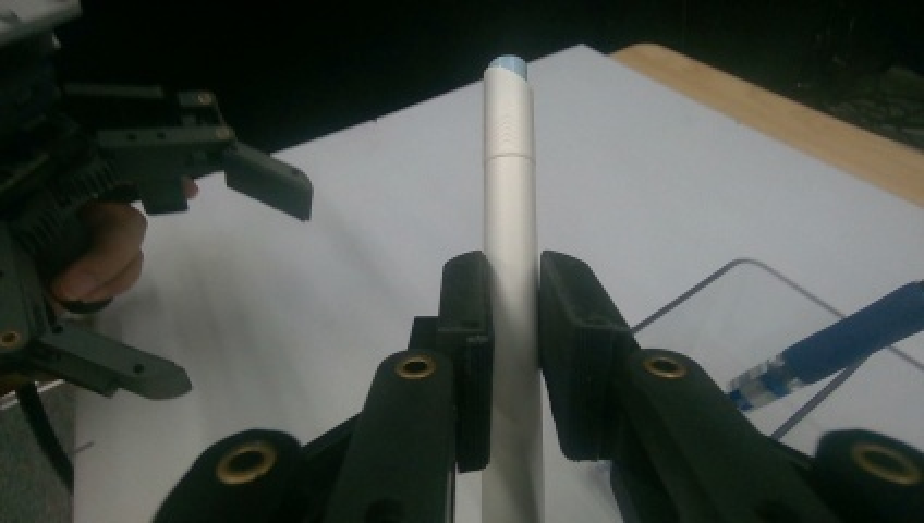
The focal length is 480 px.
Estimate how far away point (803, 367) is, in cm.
14.0
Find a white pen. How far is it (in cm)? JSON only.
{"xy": [513, 205], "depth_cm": 9.2}
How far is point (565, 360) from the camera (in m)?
0.074
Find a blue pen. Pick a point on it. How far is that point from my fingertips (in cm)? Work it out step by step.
Where the fingertips would meet: pixel (499, 288), depth ≈ 11.2 cm
Blue pen: pixel (850, 332), depth ≈ 13.1 cm
Forward = object depth − fingertip depth = 13.1 − 11.2 = 1.9 cm
Right of the fingertips ≈ 9.9 cm
Down from the fingertips ≈ 1.3 cm
Total distance = √(forward² + right² + down²) = √(1.9² + 9.9² + 1.3²) = 10.2 cm
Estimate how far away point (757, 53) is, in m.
1.331
